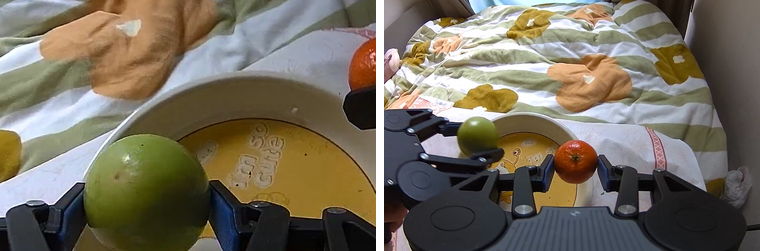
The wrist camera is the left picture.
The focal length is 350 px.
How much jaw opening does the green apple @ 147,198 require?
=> 1.9 inches
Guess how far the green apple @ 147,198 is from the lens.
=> 4.6 inches
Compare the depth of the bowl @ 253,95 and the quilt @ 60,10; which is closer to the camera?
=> The bowl
